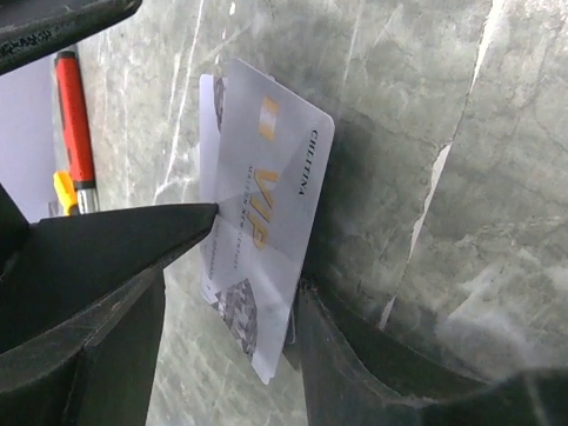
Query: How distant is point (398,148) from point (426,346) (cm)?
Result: ~4.5 cm
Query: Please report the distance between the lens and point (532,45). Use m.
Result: ~0.088 m
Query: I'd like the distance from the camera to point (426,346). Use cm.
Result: ~11.7 cm
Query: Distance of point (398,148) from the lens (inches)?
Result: ~4.6 in
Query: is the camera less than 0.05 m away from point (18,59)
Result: no
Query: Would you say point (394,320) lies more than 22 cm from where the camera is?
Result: no
